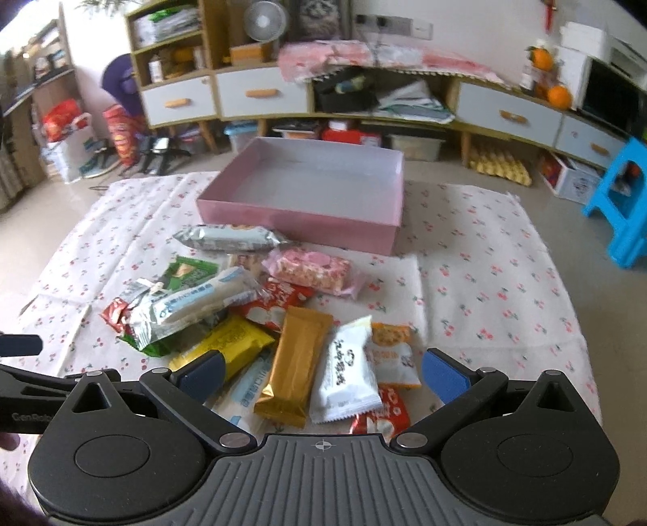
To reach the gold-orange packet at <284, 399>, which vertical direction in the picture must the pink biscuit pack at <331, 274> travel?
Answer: down
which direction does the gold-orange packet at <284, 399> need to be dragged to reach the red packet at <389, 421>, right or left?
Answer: right
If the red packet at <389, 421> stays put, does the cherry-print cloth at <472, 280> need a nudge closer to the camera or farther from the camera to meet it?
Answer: closer
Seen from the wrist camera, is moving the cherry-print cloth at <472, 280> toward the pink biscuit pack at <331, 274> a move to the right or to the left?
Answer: left
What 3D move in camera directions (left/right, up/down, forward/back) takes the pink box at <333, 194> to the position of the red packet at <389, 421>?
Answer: right: 1.4 inches, then down: 8.9 inches, then back: 8.7 inches
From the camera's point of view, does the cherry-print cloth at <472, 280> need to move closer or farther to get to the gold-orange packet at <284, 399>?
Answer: closer
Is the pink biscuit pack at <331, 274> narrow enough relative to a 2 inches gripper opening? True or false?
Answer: true
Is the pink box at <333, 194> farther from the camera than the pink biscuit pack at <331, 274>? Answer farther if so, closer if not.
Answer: farther
